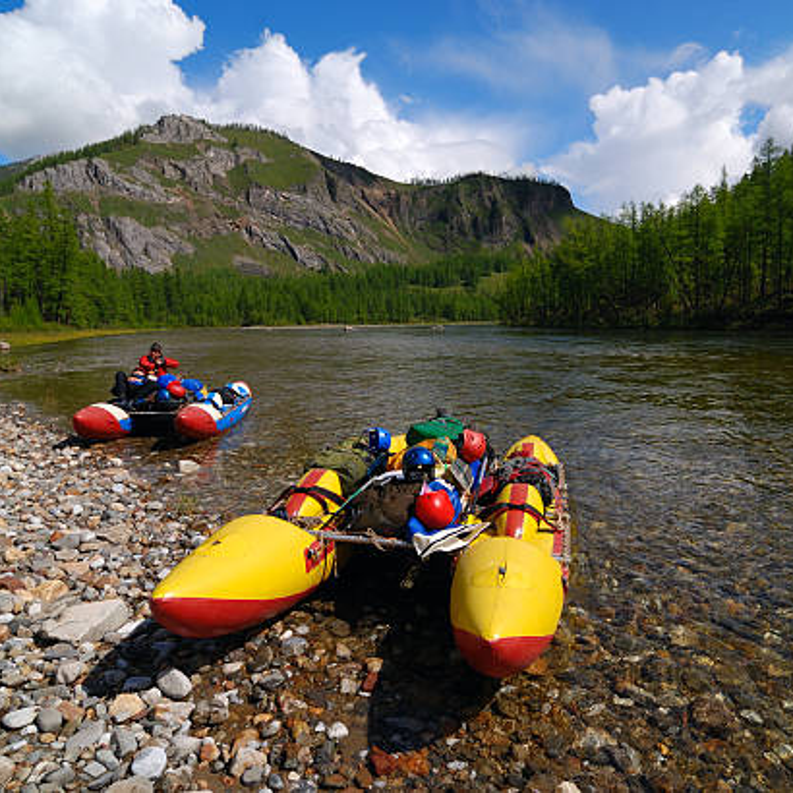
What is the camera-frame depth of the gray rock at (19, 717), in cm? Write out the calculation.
Edge pixels: (0, 722), (37, 713)
Real span parallel to the image plane: about 34.6 cm
Apparent span = sqrt((37 - 0)^2 + (722 - 713)^2) = 38 px
Focal length: about 510 px
Depth = focal length * real span / apparent span = 510 * 34.6 / 38 = 464.4 cm
